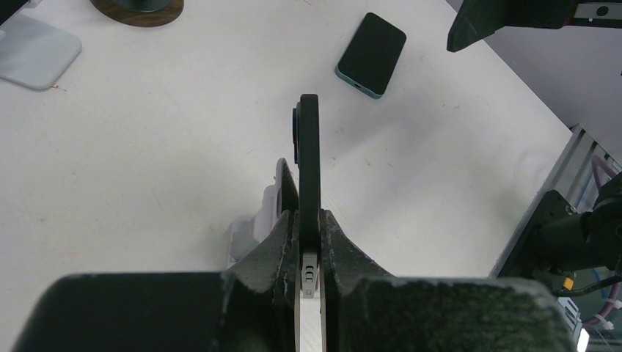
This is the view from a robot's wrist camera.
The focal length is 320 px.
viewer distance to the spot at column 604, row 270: 39.1 cm.
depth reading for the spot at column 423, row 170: 38.2 cm.
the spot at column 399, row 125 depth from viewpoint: 39.7 cm.
